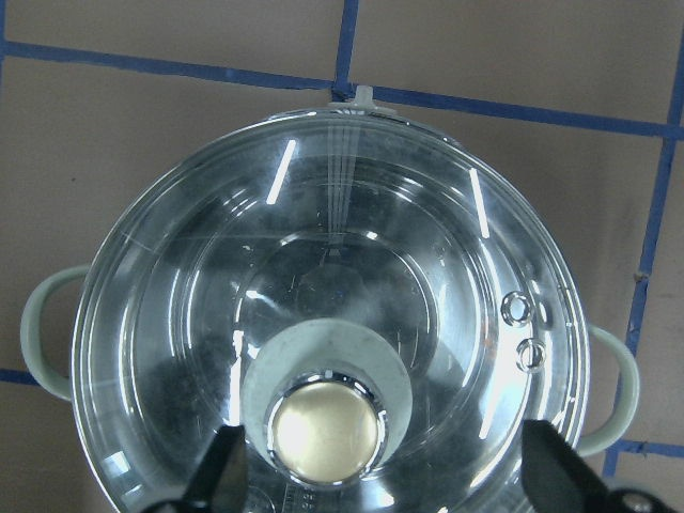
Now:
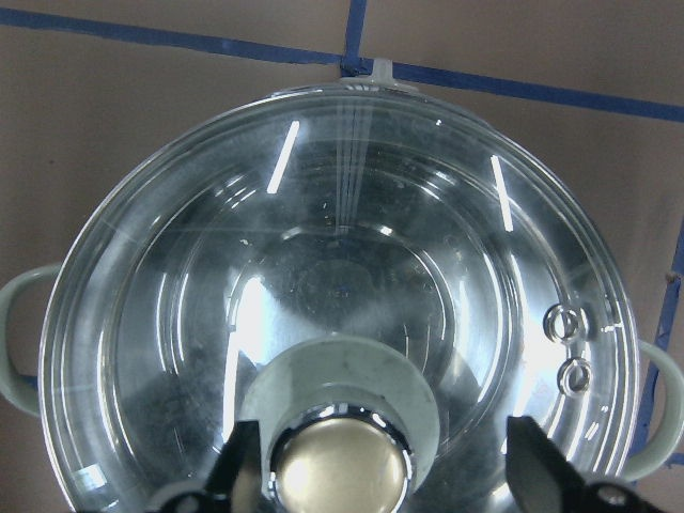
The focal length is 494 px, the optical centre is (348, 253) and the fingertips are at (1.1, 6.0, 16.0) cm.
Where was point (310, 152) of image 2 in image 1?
[304, 166]
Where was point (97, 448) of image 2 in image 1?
[122, 435]
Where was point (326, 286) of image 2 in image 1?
[321, 287]
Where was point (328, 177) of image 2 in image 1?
[321, 189]
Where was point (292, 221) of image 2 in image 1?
[289, 228]
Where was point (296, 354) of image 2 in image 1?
[289, 334]
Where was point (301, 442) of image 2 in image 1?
[292, 402]
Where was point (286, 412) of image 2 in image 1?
[281, 381]
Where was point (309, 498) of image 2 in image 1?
[298, 448]
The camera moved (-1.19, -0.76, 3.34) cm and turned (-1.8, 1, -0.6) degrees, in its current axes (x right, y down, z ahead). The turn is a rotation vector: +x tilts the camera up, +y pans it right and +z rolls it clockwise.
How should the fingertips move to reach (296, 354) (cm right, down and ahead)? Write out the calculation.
In image 1: (289, 334)
Lens distortion: small
With the camera's turn undone = (289, 334) rotated by (1.8, -1, 0.6) degrees = (280, 318)
Shift in y = 318 - 354 = -36 px
Pixels from centre = 318 - 253 = 65 px
Depth = (focal length * move down - pixels from centre * move ahead) / shift = (494 * (-0.76) - 65 * 3.34) / (-36) = (-375.44 - 217.1) / (-36) = -592.54 / (-36) = 16.5 cm
Right of the camera = (x - centre x) * depth / focal length = (296 - 348) * 16.5 / 494 = -1.7 cm
Down from the camera = (y - centre y) * depth / focal length = (354 - 253) * 16.5 / 494 = 3.4 cm
Offset = (right, down, depth) - fingertips = (-1.7, 3.4, 16.5) - (1.1, 6.0, 16.0) = (-2.8, -2.6, 0.5) cm
Would the fingertips close on that exact spot? no
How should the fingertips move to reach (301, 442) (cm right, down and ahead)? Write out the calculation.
In image 1: (292, 402)
Lens distortion: small
With the camera's turn undone = (292, 402) rotated by (1.8, -1, 0.6) degrees = (282, 385)
Shift in y = 385 - 442 = -57 px
Pixels from centre = 385 - 253 = 132 px
Depth = (focal length * move down - pixels from centre * move ahead) / shift = (494 * (-0.76) - 132 * 3.34) / (-57) = (-375.44 - 440.88) / (-57) = -816.32 / (-57) = 14.3 cm
Right of the camera = (x - centre x) * depth / focal length = (301 - 348) * 14.3 / 494 = -1.4 cm
Down from the camera = (y - centre y) * depth / focal length = (442 - 253) * 14.3 / 494 = 5.5 cm
Offset = (right, down, depth) - fingertips = (-1.4, 5.5, 14.3) - (1.1, 6.0, 16.0) = (-2.5, -0.5, -1.7) cm
Would the fingertips close on that exact spot? maybe
